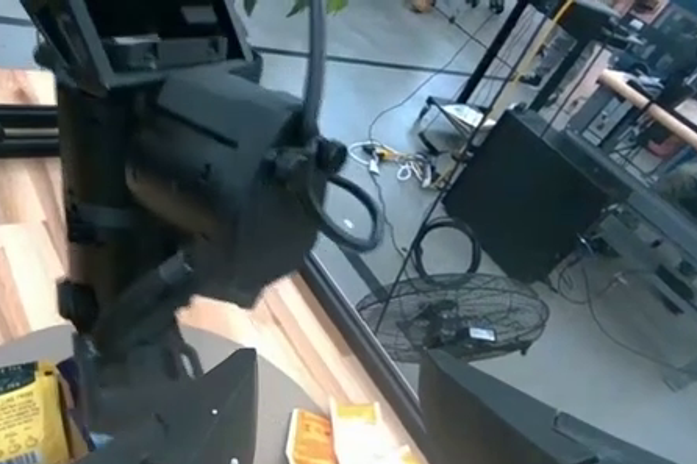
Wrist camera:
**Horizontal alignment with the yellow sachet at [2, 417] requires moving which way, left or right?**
Left, no doubt.

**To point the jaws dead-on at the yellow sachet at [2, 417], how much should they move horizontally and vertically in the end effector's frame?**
It's 20.7 centimetres to the left and 14.5 centimetres down in the gripper's frame.

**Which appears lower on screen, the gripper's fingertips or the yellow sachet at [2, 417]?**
The yellow sachet at [2, 417] is lower in the frame.

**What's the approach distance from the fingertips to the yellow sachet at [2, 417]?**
Roughly 18.6 centimetres ahead of the tips.

